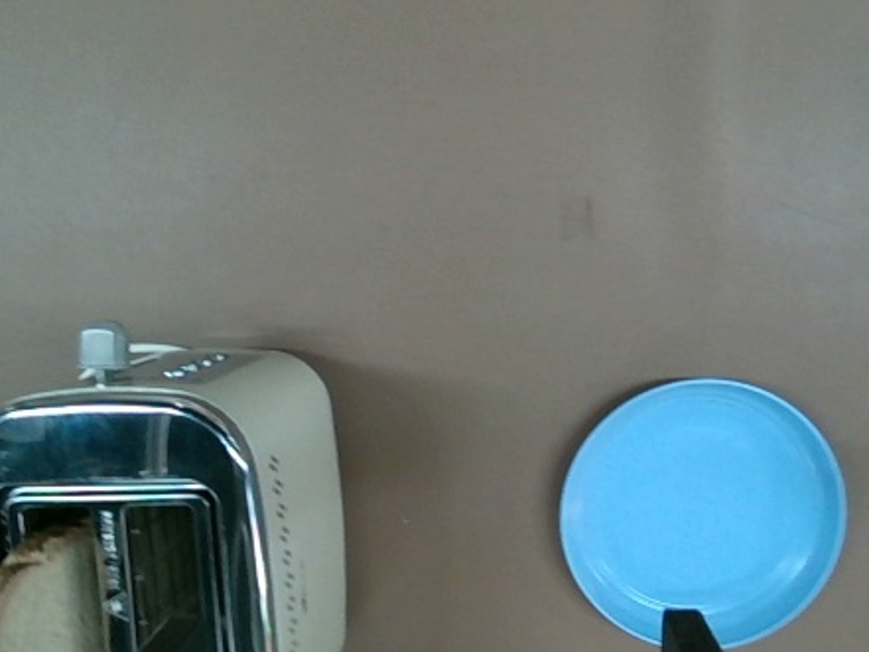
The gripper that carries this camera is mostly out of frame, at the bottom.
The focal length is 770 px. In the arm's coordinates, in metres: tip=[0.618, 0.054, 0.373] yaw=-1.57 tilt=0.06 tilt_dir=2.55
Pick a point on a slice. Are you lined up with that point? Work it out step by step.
Slice: at (30, 625)
Spot straight below the gripper: (494, 349)
Error right in the picture: about -0.215 m
Error up in the picture: about -0.097 m
Picture right, in the arm's axes = (cos(yaw), sin(yaw)) = (cos(-1.57), sin(-1.57)) = (0.001, -1.000)
Picture up, in the arm's axes = (-sin(yaw), cos(yaw)) = (1.000, 0.001)
Move = error right * picture right + error up * picture up = -0.215 * (0.001, -1.000) + (-0.097) * (1.000, 0.001) = (-0.097, 0.215) m
Target = tip + move = (0.618, 0.054) + (-0.097, 0.215) = (0.521, 0.269) m
Length of the move = sqrt((-0.097)^2 + 0.215^2) = 0.236 m
Lined up (within 0.02 m)? 0.236 >= 0.02, so no
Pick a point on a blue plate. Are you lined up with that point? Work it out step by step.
Blue plate: at (704, 497)
Spot straight below the gripper: (494, 349)
Error right in the picture: about 0.150 m
Error up in the picture: about -0.109 m
Picture right, in the arm's axes = (cos(yaw), sin(yaw)) = (cos(-1.57), sin(-1.57)) = (0.001, -1.000)
Picture up, in the arm's axes = (-sin(yaw), cos(yaw)) = (1.000, 0.001)
Move = error right * picture right + error up * picture up = 0.150 * (0.001, -1.000) + (-0.109) * (1.000, 0.001) = (-0.109, -0.150) m
Target = tip + move = (0.618, 0.054) + (-0.109, -0.150) = (0.509, -0.096) m
Length of the move = sqrt((-0.109)^2 + (-0.150)^2) = 0.185 m
Lined up (within 0.02 m)? 0.185 >= 0.02, so no
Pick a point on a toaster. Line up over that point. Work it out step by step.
Toaster: at (196, 457)
Spot straight below the gripper: (494, 349)
Error right in the picture: about -0.140 m
Error up in the picture: about -0.023 m
Picture right, in the arm's axes = (cos(yaw), sin(yaw)) = (cos(-1.57), sin(-1.57)) = (0.001, -1.000)
Picture up, in the arm's axes = (-sin(yaw), cos(yaw)) = (1.000, 0.001)
Move = error right * picture right + error up * picture up = -0.140 * (0.001, -1.000) + (-0.023) * (1.000, 0.001) = (-0.023, 0.140) m
Target = tip + move = (0.618, 0.054) + (-0.023, 0.140) = (0.595, 0.194) m
Length of the move = sqrt((-0.023)^2 + 0.140^2) = 0.142 m
Lined up already (within 0.02 m)? 0.142 >= 0.02, so no
